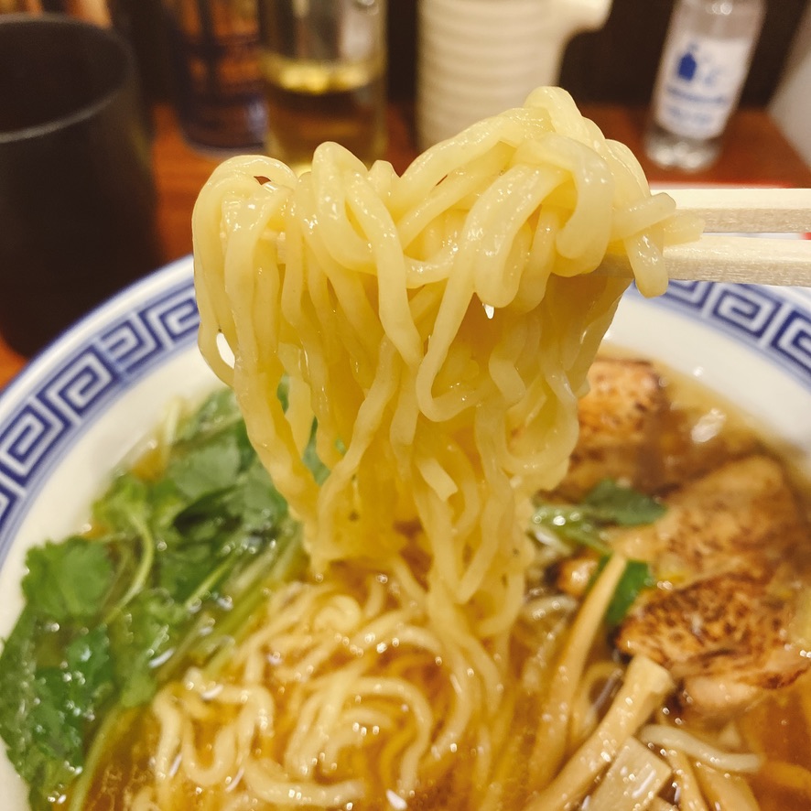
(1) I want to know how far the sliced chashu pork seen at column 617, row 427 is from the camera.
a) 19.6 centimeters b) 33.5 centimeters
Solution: b)
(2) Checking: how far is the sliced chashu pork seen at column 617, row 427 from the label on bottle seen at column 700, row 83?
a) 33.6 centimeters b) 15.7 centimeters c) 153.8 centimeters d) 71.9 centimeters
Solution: b)
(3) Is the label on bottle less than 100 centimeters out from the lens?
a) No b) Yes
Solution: b)
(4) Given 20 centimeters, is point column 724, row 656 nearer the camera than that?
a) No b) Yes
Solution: a)
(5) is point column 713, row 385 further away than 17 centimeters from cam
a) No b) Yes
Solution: b)
